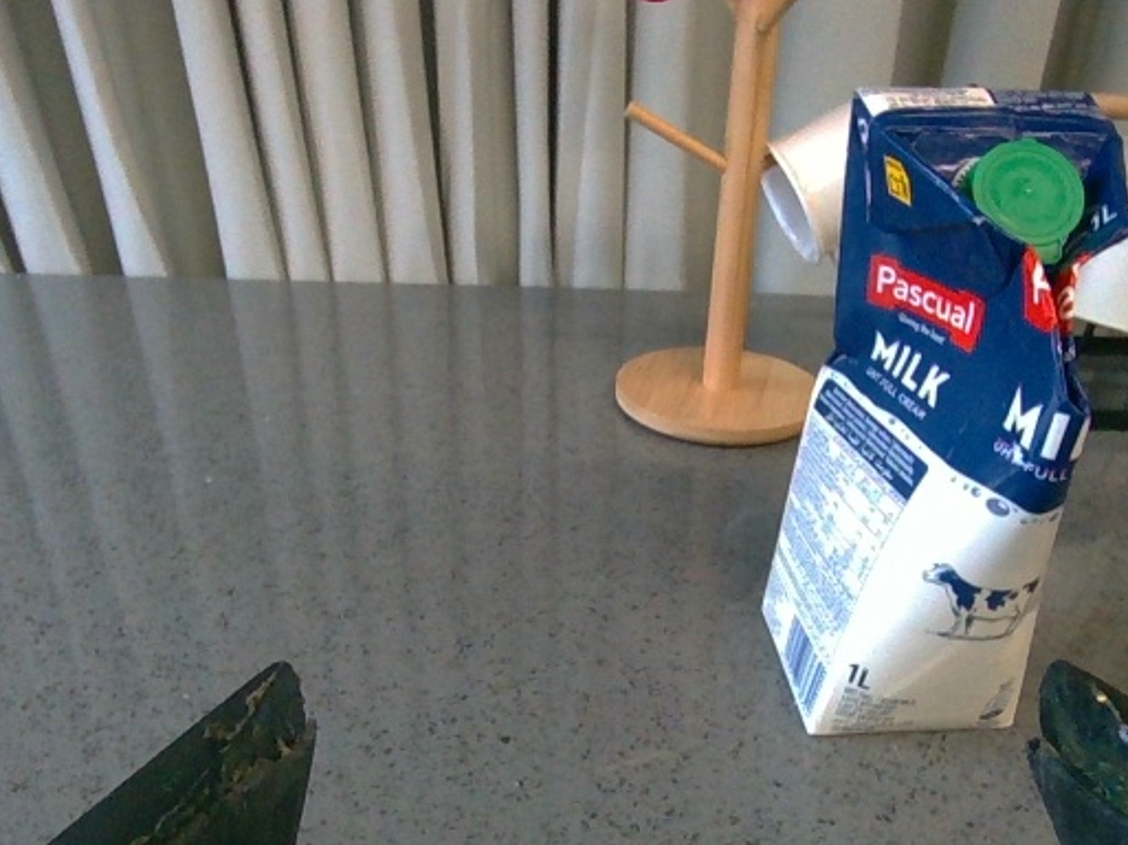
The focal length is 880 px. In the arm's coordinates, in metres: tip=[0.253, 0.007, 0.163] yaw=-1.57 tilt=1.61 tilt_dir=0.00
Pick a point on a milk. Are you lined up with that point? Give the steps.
Milk: at (942, 401)
Going straight down, the gripper lands: below the image
Gap right in the image ≈ 0.098 m
Gap up in the image ≈ 0.156 m
Image right, in the arm's axes = (cos(yaw), sin(yaw)) = (cos(-1.57), sin(-1.57)) = (0.001, -1.000)
Image up, in the arm's axes = (-sin(yaw), cos(yaw)) = (1.000, 0.001)
Move = gap right × image right + gap up × image up = 0.098 × (0.001, -1.000) + 0.156 × (1.000, 0.001) = (0.156, -0.098) m
New position = tip + move = (0.253, 0.007) + (0.156, -0.098) = (0.409, -0.091) m
Length of the move = √(0.156² + (-0.098)²) = 0.184 m
Lined up (within 0.02 m)? 0.184 ≥ 0.02, so no
